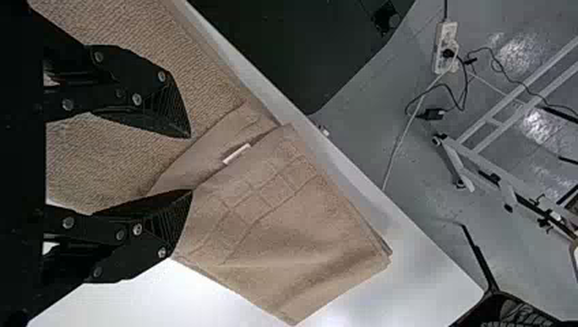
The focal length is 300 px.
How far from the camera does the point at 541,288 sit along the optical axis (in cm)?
301.8

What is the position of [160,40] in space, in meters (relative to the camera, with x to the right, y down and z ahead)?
(-0.095, -0.087, 0.210)

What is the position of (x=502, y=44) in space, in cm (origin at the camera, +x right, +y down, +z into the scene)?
(95.4, -54.0, 133.9)

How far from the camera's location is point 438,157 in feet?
5.213

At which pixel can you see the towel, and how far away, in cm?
(271,225), 32.9 cm

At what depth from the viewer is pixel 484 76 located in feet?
4.618

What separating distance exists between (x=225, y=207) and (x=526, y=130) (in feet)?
7.054

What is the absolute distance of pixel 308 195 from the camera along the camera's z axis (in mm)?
324

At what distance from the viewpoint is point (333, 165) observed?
12.71 inches

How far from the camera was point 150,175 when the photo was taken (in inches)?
10.03

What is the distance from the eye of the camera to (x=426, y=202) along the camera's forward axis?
175.1cm

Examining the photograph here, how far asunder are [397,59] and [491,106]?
0.689 meters

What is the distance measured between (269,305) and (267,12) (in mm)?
588

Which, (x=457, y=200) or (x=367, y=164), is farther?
(x=457, y=200)

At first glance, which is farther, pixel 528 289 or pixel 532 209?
pixel 528 289

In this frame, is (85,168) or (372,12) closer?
(85,168)

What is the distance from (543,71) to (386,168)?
79.2 cm

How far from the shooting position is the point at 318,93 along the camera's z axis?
2.600ft
